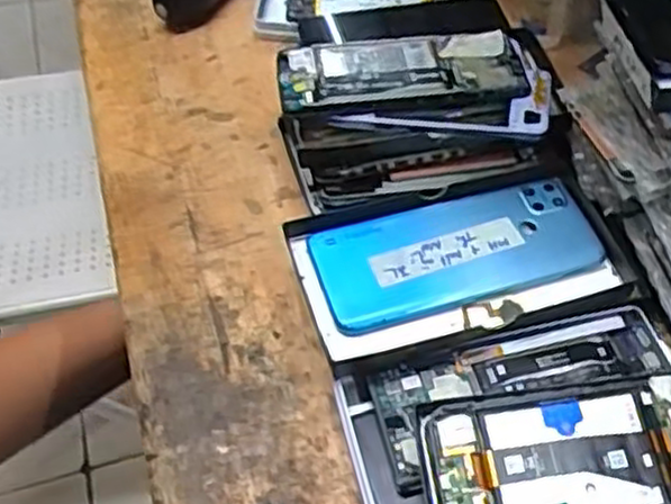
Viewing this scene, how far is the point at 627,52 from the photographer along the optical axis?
1.332 ft

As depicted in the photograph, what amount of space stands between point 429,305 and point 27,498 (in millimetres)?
862

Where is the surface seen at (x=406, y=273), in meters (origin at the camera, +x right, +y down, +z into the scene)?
(0.041, 0.013, 0.457)

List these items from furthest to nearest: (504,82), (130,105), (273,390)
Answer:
(130,105) > (504,82) > (273,390)

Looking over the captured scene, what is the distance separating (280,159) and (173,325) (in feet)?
0.473

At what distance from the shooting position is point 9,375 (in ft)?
1.710

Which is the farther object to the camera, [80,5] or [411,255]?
[80,5]

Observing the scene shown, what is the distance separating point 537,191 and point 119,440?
2.762 feet

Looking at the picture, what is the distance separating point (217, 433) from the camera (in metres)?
0.426

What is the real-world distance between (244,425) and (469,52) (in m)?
0.284

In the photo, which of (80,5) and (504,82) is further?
(80,5)

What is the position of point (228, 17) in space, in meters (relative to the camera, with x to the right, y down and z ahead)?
(-0.073, -0.171, 0.649)

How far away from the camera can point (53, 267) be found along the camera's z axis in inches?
34.49

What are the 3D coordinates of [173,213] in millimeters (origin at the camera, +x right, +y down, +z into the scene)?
(-93, -22, 526)

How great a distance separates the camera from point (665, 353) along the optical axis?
1.431 ft

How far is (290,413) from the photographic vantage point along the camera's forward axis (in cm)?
43.1

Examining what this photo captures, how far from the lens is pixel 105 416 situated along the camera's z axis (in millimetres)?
1167

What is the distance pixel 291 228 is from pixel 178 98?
0.166 metres

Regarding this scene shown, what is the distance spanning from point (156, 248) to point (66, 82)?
580 mm

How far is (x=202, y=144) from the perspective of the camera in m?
0.568

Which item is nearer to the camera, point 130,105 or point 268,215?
point 268,215

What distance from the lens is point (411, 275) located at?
45.7 centimetres

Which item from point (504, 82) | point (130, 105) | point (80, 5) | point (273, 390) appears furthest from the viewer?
point (80, 5)
